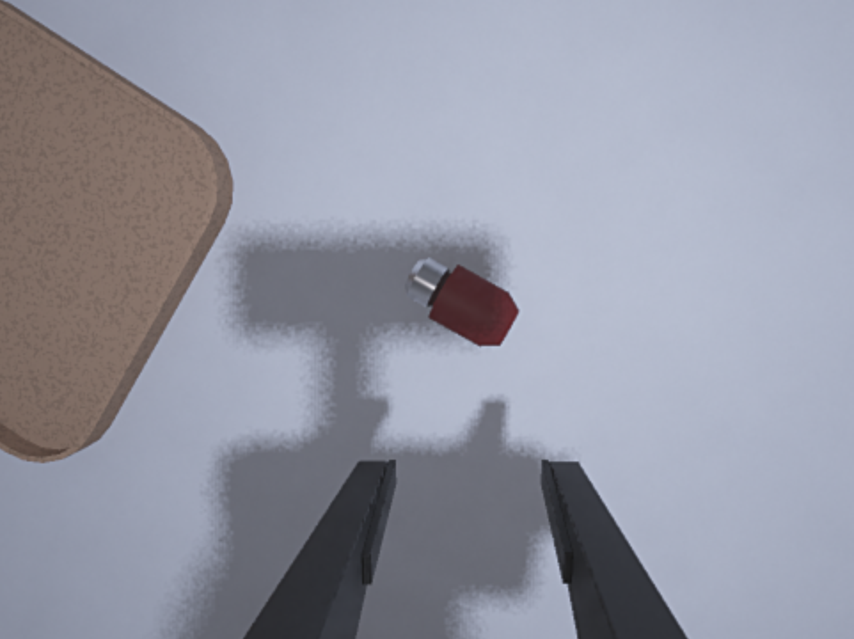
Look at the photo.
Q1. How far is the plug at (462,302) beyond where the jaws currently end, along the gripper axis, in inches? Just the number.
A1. 3

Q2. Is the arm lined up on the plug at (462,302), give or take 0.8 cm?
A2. Nope

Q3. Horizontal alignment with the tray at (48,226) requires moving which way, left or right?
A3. left

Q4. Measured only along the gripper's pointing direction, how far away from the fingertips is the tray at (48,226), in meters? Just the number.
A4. 0.13

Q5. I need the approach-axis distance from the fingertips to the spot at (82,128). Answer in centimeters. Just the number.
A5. 13

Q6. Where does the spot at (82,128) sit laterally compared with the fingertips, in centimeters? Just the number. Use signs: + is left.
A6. 16

